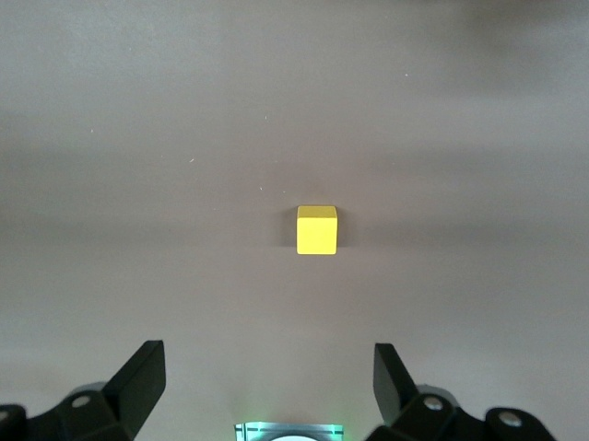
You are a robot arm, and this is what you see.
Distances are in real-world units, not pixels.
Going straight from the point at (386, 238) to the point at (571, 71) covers 29.0 cm.
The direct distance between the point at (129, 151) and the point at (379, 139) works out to 32.0 cm.
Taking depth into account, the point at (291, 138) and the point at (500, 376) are 50.6 cm apart.
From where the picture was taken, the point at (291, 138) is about 44.8 cm away.
